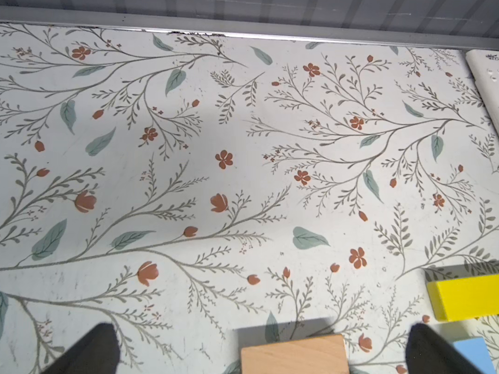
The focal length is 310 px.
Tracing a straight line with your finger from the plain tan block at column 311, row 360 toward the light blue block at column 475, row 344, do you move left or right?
Right
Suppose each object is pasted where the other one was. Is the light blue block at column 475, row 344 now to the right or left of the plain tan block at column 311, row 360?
Left
